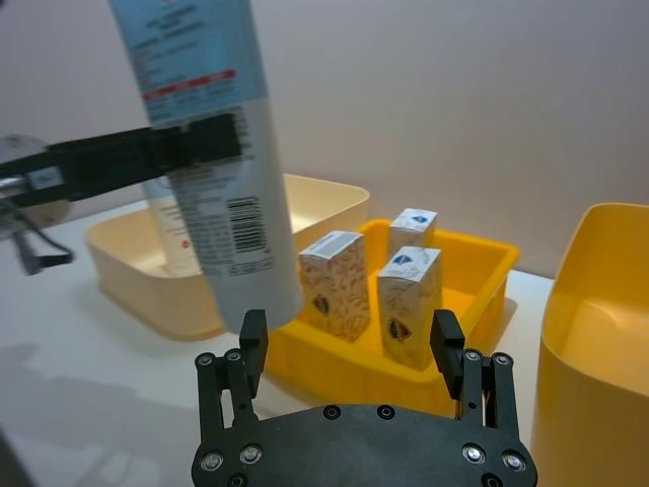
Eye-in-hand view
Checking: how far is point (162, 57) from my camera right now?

17.2 cm

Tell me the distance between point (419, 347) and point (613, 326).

23.8 cm

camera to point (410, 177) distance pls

57.6 cm

